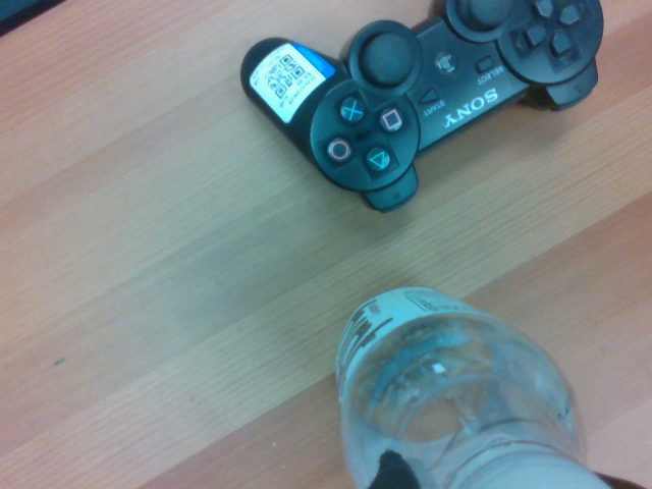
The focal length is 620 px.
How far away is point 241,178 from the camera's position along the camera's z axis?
292mm

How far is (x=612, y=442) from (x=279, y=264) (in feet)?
0.595

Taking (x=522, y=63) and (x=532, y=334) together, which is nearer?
(x=522, y=63)

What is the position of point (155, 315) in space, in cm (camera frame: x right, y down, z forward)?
(-8.0, 3.6, 29.0)

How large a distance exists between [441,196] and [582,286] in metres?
0.080

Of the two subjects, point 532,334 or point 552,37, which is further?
point 532,334

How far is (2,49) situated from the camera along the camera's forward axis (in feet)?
0.933

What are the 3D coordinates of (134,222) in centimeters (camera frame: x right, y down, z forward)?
(-9.0, -0.8, 29.0)

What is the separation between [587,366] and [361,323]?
0.125m

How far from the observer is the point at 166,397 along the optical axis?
29.0 centimetres

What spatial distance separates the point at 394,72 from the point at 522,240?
10.8cm

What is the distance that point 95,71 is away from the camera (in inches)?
11.31

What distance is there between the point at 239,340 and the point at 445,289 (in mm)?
101

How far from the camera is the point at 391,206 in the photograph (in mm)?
272

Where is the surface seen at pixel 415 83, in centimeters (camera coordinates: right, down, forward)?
(3.6, -6.3, 25.2)

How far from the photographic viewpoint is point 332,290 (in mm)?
294

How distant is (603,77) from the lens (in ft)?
0.987

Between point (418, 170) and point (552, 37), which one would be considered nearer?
point (552, 37)

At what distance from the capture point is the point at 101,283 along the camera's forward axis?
28.9cm

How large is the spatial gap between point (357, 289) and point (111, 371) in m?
0.120

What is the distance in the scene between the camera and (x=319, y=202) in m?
0.294
